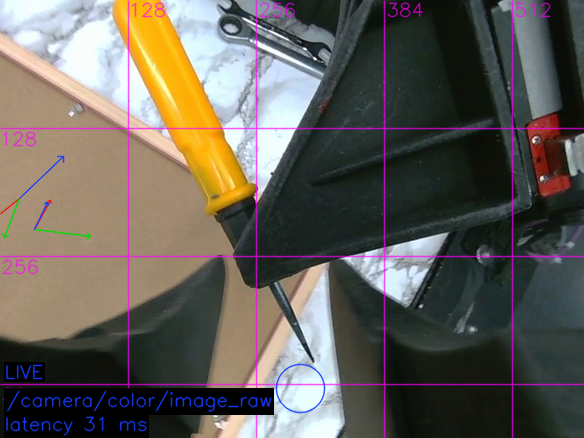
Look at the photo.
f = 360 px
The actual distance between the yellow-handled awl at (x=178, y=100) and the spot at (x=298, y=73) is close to 37.5cm.
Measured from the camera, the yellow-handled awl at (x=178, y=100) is 10.6cm away.
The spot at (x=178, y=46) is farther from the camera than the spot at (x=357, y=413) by 2.1cm.
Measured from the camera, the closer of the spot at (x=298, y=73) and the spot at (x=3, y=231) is the spot at (x=3, y=231).
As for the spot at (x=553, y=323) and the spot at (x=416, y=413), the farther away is the spot at (x=553, y=323).
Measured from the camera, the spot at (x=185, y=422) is 9.1cm away.
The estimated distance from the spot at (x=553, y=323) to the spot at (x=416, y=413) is 54.9cm.
